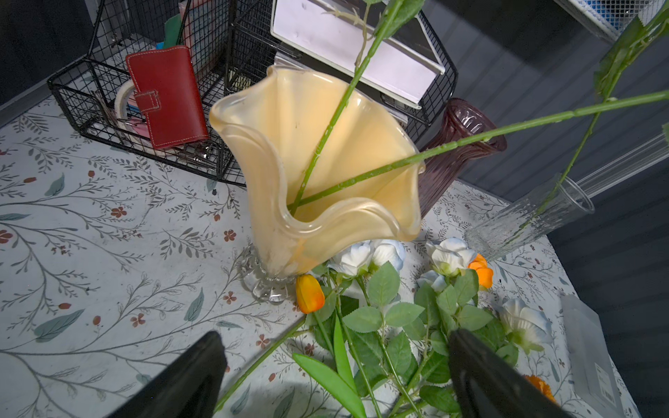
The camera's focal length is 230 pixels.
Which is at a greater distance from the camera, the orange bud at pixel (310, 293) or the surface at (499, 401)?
The orange bud at pixel (310, 293)
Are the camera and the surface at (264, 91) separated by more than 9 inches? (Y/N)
N
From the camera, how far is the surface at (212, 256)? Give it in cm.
30.1 centimetres
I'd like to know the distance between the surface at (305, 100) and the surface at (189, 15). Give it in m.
0.270 metres
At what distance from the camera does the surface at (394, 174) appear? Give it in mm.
187 millimetres
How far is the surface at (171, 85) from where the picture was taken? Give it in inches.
11.2 inches
